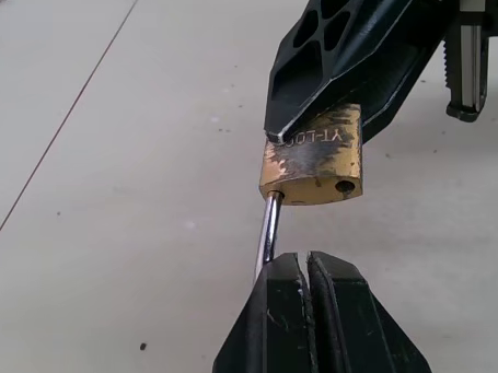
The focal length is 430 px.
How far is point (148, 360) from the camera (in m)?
0.178
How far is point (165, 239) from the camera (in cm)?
21.8
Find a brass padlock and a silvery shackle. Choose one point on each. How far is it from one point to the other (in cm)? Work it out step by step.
Brass padlock: pixel (314, 166), depth ≈ 9.8 cm
Silvery shackle: pixel (265, 232), depth ≈ 10.8 cm
Difference across the image ≈ 1.9 cm
Depth difference = 10.8 − 9.8 = 1.0 cm
Distance = √(difference across the image² + depth difference²) = √(1.9² + 1.0²) = 2.1 cm
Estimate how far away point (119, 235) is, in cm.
22.0
